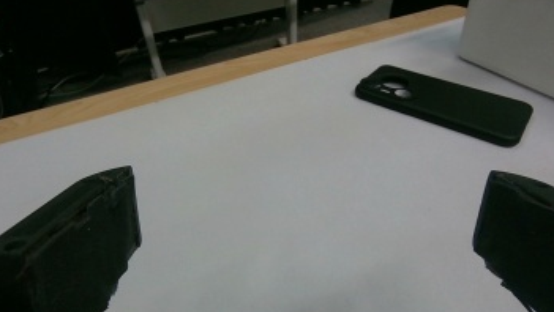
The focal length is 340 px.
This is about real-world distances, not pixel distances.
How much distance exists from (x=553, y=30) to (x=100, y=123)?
0.46 m

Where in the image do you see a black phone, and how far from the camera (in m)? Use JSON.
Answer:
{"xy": [445, 103], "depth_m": 0.345}

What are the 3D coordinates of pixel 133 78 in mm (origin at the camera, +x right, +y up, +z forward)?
(-742, 403, 1769)

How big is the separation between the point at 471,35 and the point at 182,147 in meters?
0.36

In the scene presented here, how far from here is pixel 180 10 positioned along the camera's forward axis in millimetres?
1581

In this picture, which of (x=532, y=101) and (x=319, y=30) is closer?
(x=532, y=101)

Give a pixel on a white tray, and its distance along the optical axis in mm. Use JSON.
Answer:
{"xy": [532, 40], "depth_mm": 357}

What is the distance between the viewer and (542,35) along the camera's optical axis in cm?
34.8

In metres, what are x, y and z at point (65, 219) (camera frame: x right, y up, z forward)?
(-0.040, -0.012, 0.064)

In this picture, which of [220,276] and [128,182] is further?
[220,276]

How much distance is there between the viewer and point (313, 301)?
200 millimetres

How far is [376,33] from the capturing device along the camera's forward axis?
56.7cm

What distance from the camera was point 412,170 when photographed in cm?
28.5

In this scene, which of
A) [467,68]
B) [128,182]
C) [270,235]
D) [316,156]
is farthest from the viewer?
[467,68]

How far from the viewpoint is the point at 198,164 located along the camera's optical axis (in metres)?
0.30

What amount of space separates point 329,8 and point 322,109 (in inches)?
91.69

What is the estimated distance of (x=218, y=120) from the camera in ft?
1.15

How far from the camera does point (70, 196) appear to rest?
7.2 centimetres

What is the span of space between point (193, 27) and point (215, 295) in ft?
6.88
